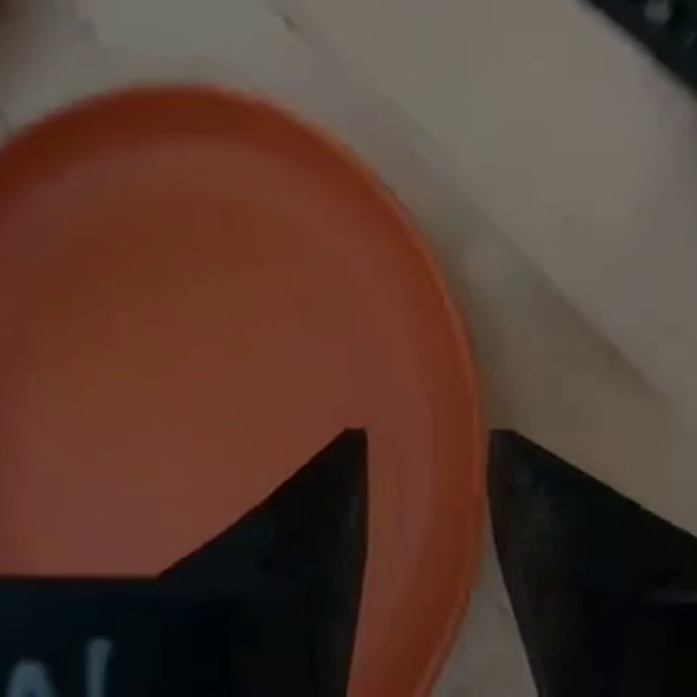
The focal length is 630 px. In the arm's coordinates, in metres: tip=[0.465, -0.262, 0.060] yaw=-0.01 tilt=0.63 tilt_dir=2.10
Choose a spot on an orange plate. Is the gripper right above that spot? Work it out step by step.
Orange plate: pixel (169, 306)
Where the gripper would land: (495, 465)
Offset right in the picture ≈ -0.093 m
Offset up in the picture ≈ 0.047 m
Picture right, in the arm's axes = (cos(yaw), sin(yaw)) = (cos(-0.01), sin(-0.01)) = (1.000, -0.010)
Picture up, in the arm's axes = (-sin(yaw), cos(yaw)) = (0.010, 1.000)
Move = offset right * picture right + offset up * picture up = -0.093 * (1.000, -0.010) + 0.047 * (0.010, 1.000) = (-0.093, 0.048) m
New position = tip + move = (0.465, -0.262) + (-0.093, 0.048) = (0.372, -0.214) m
Length of the move = sqrt((-0.093)^2 + 0.048^2) = 0.105 m
Lined up (within 0.02 m)? 0.105 >= 0.02, so no
